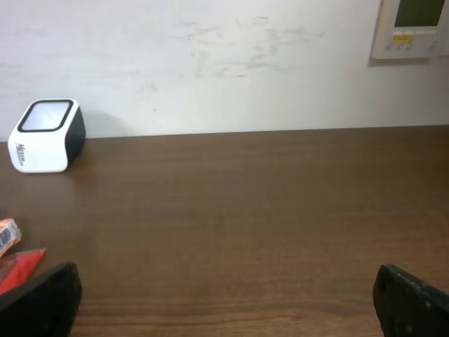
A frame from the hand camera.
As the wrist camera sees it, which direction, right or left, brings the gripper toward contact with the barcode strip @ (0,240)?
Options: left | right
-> left
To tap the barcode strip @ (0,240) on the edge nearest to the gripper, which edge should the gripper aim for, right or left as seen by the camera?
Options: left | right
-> right
